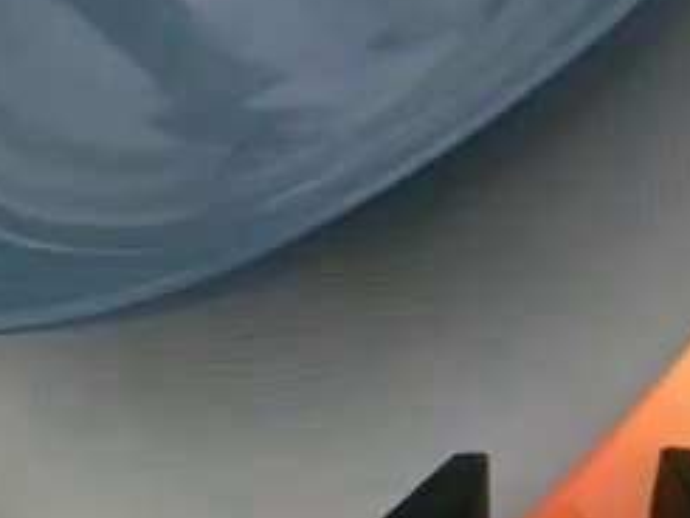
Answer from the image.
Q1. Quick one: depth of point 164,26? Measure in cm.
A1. It's roughly 16.5 centimetres from the lens.

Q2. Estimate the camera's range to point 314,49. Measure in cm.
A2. Close to 14.5 centimetres.

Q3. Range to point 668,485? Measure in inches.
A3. 3.8 inches.

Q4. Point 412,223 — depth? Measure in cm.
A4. Its depth is about 12.7 centimetres.

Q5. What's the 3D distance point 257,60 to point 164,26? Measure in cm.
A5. Around 2.4 centimetres.

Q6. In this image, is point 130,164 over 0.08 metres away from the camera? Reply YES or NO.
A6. YES

